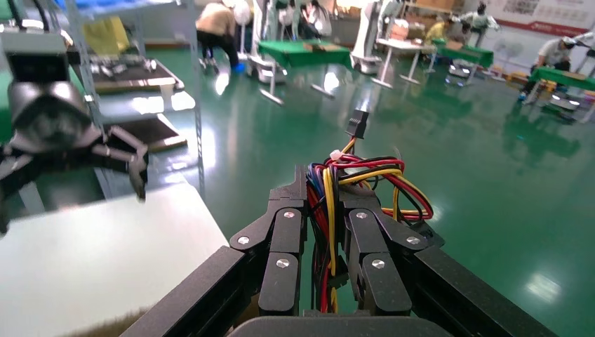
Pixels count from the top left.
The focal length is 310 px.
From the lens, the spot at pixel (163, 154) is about 183.6 centimeters away.
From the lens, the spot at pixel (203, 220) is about 103.2 centimeters away.
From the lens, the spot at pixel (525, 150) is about 380.2 centimeters away.
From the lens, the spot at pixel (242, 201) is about 221.9 centimeters away.
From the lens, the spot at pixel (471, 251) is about 208.1 centimeters away.
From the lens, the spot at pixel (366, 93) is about 497.9 centimeters away.
